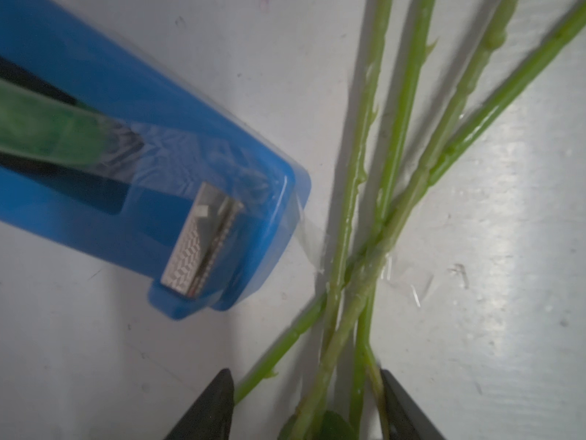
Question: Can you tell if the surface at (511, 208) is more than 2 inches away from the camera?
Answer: yep

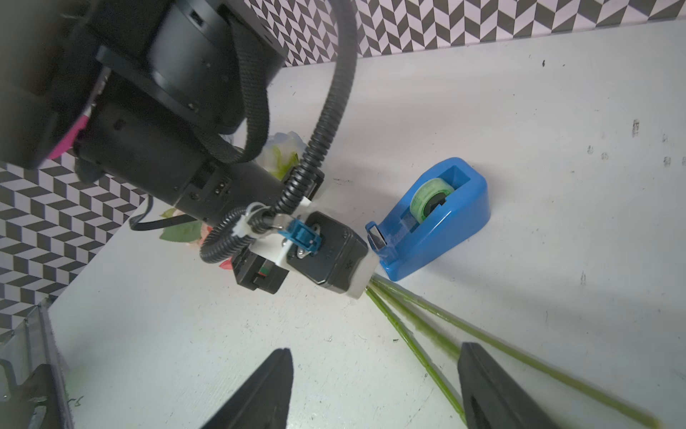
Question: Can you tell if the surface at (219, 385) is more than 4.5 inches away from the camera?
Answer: yep

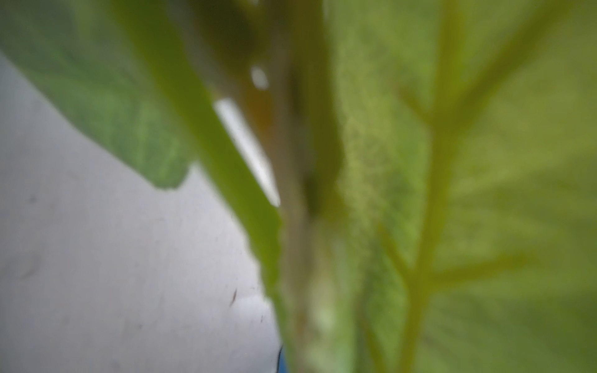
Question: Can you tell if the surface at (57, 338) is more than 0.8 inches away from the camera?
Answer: yep

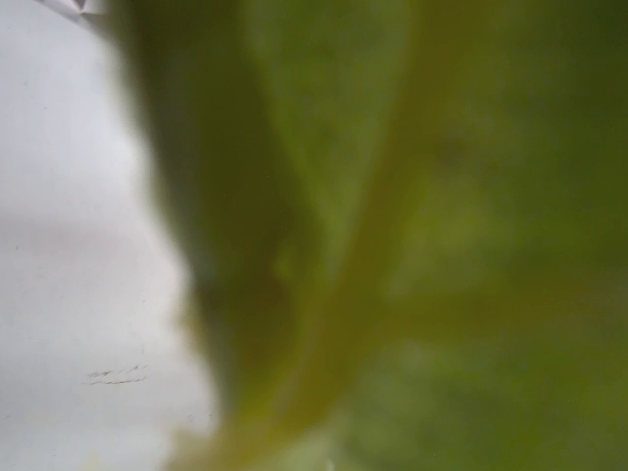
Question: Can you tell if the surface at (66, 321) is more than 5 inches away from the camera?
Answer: yep

